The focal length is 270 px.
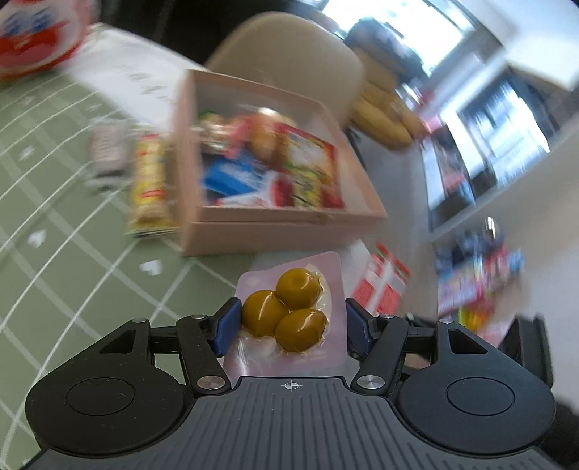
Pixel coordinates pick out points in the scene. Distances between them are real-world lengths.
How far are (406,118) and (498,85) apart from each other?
100.22 inches

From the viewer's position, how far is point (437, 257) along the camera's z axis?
79.97 inches

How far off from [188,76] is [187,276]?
0.204m

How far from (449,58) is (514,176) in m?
3.003

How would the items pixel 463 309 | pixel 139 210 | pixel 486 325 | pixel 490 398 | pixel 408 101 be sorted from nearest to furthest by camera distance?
pixel 490 398, pixel 139 210, pixel 486 325, pixel 463 309, pixel 408 101

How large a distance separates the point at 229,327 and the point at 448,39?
16.159 feet

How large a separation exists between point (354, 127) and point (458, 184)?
52.98 inches

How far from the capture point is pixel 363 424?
0.045 m

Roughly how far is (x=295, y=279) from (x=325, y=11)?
485.9 cm

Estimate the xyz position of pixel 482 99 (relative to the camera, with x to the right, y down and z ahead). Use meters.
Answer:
(2.707, -1.966, 2.717)

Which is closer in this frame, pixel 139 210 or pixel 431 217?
pixel 139 210

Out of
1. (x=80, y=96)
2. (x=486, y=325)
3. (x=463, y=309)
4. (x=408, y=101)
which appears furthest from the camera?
(x=408, y=101)

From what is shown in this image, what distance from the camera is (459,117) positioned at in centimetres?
284.0

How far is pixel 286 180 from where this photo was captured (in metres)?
0.261

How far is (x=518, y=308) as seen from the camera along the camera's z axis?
1196 millimetres

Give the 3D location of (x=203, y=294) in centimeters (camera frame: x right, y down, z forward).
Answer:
(-6.9, 4.4, 20.5)

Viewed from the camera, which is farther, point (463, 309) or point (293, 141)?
point (463, 309)

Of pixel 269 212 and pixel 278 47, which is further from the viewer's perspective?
pixel 278 47

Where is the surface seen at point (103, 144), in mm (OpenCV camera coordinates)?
(-192, -97, 217)

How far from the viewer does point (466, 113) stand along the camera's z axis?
2890 mm

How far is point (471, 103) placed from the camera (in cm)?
281.8

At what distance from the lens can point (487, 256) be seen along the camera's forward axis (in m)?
1.583

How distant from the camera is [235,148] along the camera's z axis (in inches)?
10.20
